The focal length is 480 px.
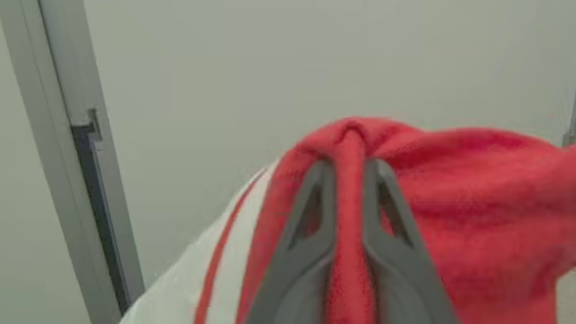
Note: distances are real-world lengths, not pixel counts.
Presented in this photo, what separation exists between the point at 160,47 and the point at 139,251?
8.69 inches

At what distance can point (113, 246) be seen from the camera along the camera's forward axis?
0.54m

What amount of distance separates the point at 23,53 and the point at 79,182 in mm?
130

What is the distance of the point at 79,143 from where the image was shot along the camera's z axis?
49.5 cm

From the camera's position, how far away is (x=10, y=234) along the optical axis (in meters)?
0.48

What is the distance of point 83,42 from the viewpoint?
1.544 feet

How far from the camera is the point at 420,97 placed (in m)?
0.71

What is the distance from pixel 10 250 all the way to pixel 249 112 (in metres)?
0.27

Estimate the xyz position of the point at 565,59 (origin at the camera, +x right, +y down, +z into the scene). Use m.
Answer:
(0.556, -0.205, 0.898)

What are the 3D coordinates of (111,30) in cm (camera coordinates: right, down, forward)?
(-16.4, -12.4, 47.7)

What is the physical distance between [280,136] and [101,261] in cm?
23.5

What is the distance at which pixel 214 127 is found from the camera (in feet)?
1.82

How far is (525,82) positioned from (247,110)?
56.2cm

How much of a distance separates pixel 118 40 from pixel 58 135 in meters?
0.10

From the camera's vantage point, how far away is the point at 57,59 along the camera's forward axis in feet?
1.53

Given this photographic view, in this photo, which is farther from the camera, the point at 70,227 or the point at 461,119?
the point at 461,119

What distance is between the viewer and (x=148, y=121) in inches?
20.40

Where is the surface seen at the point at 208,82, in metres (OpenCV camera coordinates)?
(-0.084, -0.086, 0.537)

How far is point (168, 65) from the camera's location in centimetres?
51.2
